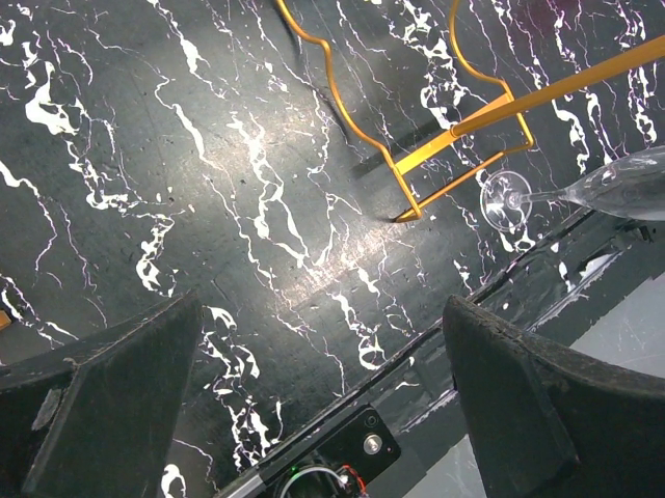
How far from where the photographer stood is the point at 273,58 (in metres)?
0.37

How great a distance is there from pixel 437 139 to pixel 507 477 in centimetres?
32.0

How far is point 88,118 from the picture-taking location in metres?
0.33

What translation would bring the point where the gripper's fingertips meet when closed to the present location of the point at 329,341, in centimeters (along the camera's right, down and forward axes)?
(0.7, 6.9, 25.1)

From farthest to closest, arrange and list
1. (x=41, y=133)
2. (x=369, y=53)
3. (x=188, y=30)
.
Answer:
(x=369, y=53) → (x=188, y=30) → (x=41, y=133)

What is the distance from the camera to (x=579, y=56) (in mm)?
470

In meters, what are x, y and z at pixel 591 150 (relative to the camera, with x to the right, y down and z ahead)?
(0.319, -0.121, 0.482)

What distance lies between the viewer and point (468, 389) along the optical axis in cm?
12.1

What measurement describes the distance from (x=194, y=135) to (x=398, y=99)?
0.662ft

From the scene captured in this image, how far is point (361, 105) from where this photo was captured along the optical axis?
15.64 inches

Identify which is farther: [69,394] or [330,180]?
[330,180]

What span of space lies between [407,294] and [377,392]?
0.11 metres

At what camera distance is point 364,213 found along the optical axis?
0.40m

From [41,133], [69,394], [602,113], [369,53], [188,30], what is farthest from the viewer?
[602,113]

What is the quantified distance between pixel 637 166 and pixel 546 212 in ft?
0.60

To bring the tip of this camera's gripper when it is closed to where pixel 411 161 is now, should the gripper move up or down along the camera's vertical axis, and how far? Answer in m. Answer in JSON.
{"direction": "up", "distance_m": 0.099}

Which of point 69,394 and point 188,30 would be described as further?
point 188,30

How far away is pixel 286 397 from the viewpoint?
39.0 cm

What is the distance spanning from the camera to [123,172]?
34.1 centimetres

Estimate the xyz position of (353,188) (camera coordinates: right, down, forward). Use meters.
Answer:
(0.028, -0.062, 0.399)

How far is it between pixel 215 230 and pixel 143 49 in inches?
6.46

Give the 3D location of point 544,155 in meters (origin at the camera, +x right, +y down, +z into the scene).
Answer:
(0.252, -0.111, 0.462)

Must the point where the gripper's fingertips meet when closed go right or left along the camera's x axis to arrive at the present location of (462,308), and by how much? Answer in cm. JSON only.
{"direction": "right", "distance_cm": 4.5}

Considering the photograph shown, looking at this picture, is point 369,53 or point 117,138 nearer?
point 117,138

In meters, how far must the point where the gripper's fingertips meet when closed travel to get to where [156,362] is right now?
0.06

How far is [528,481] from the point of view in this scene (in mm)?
86

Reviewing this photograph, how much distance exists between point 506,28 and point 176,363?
48.7 centimetres
